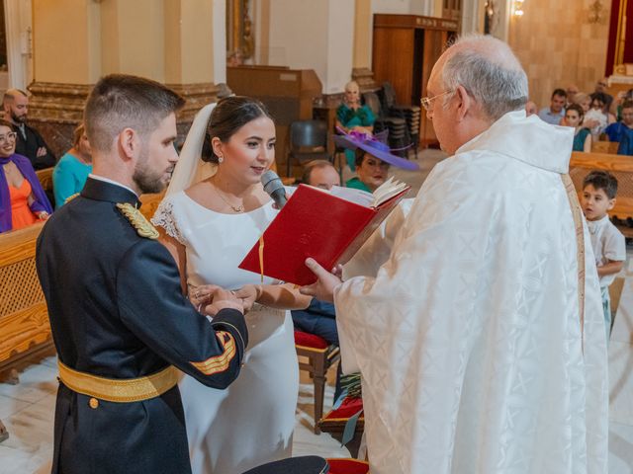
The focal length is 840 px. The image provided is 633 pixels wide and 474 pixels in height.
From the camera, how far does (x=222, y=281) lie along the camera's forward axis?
9.48 ft

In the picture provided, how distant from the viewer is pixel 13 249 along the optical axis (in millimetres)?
4660

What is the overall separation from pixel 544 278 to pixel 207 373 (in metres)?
0.96

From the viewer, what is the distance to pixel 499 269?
7.39 feet

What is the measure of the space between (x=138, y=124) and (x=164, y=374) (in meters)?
0.66

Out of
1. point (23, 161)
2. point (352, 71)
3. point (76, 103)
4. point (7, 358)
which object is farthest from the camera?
point (352, 71)

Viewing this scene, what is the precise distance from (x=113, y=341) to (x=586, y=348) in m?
1.50

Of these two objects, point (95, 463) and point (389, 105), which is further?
point (389, 105)

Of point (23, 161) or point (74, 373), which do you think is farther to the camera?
point (23, 161)

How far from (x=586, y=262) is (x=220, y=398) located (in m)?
1.32

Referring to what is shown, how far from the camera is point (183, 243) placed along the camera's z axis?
113 inches

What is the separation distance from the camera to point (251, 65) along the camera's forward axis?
39.4ft

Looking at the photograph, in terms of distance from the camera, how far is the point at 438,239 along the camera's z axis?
2.24 metres

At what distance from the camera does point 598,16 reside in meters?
21.4

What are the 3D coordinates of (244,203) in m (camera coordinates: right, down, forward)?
(-0.26, -0.12, 2.98)

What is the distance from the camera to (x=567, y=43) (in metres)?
21.9

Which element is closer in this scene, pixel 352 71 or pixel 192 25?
pixel 192 25

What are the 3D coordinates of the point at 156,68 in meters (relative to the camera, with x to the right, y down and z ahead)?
(-1.53, -1.61, 8.01)

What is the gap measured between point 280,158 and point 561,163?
8970 millimetres

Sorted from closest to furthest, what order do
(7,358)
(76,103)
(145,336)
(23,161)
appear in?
(145,336), (7,358), (23,161), (76,103)

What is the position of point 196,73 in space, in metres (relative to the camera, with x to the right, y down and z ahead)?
(-1.18, -1.61, 8.22)

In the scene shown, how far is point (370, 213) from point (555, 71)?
21269mm

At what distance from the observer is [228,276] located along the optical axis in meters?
2.90
